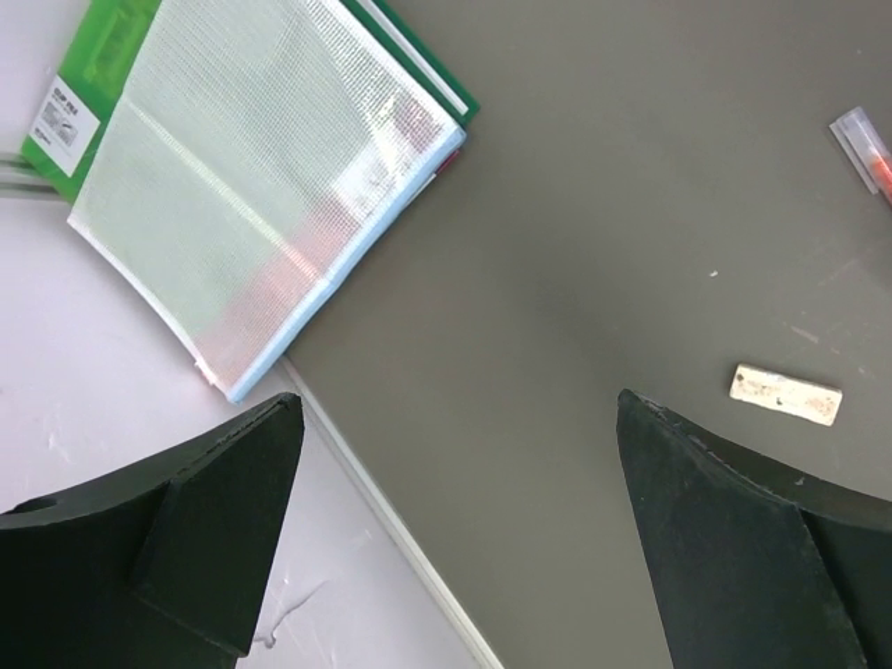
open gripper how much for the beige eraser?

0.8 inches

